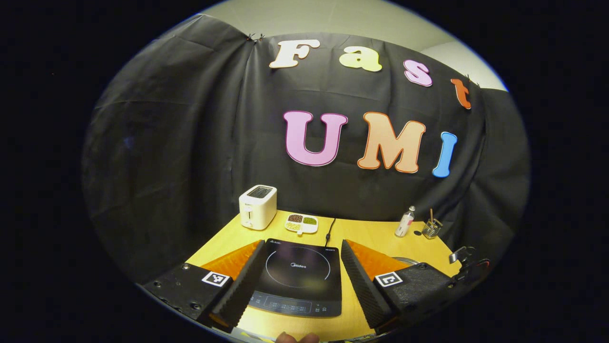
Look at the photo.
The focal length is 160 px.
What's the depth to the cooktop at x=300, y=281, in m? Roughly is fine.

0.32 metres

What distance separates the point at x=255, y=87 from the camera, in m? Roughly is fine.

0.69 metres

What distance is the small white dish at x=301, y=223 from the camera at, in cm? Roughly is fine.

70 centimetres

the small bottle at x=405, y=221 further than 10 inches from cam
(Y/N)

Y

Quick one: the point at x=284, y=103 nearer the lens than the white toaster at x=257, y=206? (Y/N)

N

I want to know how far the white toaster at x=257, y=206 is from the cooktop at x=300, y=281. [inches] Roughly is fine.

14 inches

